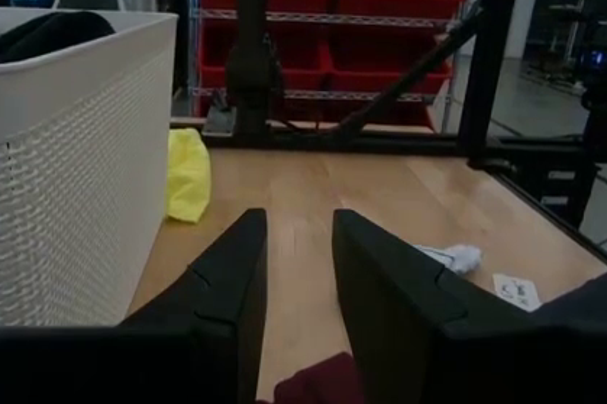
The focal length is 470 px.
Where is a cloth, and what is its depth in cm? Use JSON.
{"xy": [190, 161], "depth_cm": 57.3}
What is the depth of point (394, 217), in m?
0.584
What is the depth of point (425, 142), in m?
0.826
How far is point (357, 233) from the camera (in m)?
0.091
